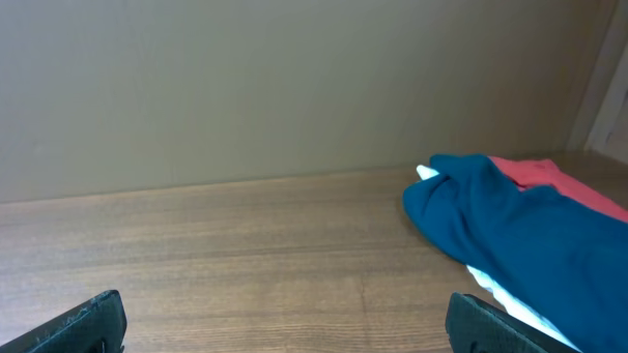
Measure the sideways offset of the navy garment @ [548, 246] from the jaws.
right: 0.244 metres
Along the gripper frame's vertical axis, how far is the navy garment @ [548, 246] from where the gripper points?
down: 0.115 metres
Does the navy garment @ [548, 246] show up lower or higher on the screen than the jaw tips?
higher
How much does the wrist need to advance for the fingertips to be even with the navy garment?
~0.196 metres
